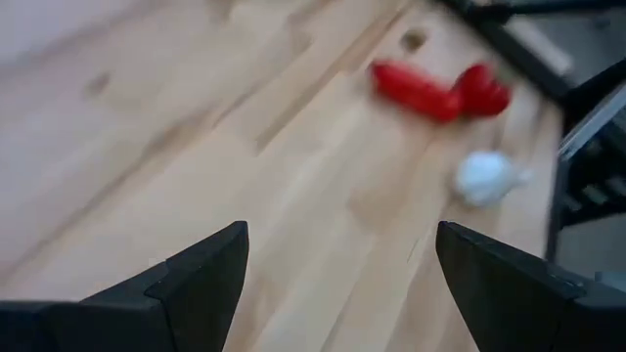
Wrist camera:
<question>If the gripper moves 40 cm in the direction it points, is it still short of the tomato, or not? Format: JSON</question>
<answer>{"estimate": false}</answer>
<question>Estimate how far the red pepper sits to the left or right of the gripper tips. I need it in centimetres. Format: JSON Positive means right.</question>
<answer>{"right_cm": 10.8}</answer>
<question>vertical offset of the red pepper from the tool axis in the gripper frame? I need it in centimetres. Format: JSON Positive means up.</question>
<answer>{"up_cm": 2.8}</answer>
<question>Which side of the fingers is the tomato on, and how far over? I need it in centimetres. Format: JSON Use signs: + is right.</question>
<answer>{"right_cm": 18.8}</answer>
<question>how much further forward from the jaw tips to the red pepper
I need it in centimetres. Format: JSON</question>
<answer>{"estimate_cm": 27.4}</answer>
